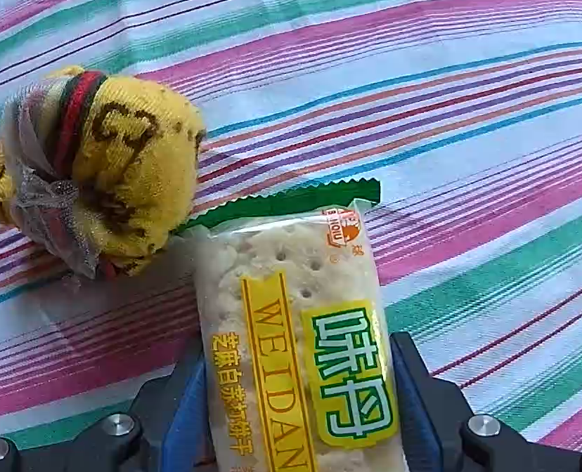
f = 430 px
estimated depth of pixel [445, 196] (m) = 0.129
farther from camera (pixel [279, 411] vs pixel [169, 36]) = pixel [169, 36]
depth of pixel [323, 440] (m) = 0.092
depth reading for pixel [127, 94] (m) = 0.089
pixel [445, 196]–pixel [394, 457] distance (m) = 0.079
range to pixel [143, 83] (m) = 0.094
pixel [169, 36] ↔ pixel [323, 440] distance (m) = 0.148
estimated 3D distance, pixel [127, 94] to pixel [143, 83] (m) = 0.006
